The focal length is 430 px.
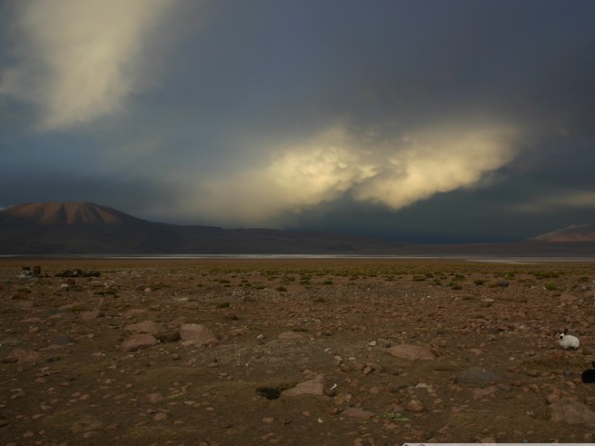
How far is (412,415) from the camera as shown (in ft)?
21.8

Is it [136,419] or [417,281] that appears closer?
[136,419]

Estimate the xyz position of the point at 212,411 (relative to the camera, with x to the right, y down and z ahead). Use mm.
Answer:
(-1402, 3112, 7154)

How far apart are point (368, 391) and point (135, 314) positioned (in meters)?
11.0

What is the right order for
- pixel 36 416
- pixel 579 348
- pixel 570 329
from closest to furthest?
pixel 36 416 < pixel 579 348 < pixel 570 329

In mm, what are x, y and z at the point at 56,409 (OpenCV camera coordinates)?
(-4060, 3159, 7451)

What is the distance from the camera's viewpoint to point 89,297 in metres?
21.5

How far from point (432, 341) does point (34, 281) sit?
30011 millimetres

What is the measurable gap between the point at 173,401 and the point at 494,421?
5320 millimetres

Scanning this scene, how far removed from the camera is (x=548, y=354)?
936 centimetres

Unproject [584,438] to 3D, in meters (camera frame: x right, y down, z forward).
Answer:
(3.86, 2.90, 5.59)

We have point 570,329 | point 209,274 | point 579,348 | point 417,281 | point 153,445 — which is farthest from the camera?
point 209,274

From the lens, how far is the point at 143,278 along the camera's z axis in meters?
36.8

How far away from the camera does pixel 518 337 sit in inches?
437

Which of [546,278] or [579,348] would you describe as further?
[546,278]

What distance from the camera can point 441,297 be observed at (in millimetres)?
20254

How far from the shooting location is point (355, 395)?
25.0ft

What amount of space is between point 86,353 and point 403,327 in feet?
28.6

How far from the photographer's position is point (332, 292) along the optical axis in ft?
80.0

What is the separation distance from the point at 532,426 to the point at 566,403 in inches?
35.8

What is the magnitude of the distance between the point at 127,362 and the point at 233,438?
4995mm

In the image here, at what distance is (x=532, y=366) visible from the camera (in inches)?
340

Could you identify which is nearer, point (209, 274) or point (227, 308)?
point (227, 308)
